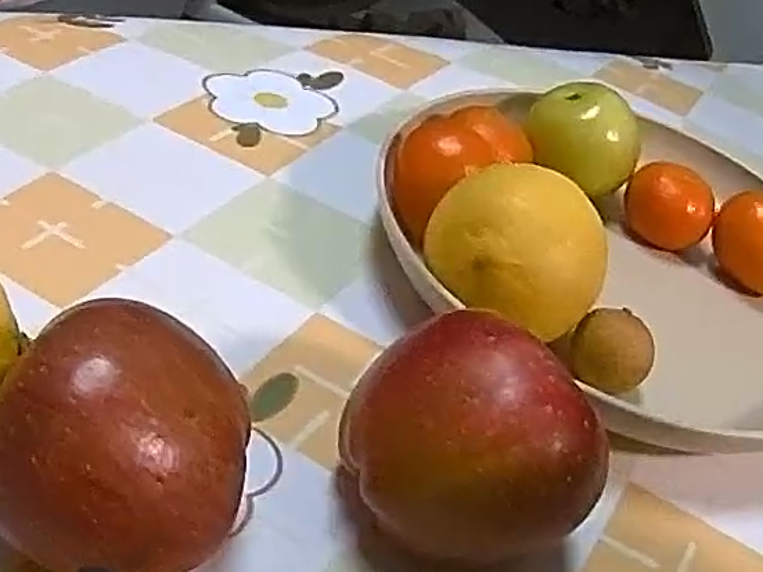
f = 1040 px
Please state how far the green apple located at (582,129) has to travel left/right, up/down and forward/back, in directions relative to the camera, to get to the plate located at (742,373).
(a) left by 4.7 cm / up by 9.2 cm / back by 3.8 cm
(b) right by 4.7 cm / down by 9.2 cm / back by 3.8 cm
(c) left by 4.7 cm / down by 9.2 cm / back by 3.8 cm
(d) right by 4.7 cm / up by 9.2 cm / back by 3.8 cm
b
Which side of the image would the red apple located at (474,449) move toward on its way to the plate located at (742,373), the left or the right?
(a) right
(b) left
a
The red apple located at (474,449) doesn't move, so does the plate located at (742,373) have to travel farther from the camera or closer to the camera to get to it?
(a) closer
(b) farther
a
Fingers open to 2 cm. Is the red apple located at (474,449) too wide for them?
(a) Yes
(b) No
a
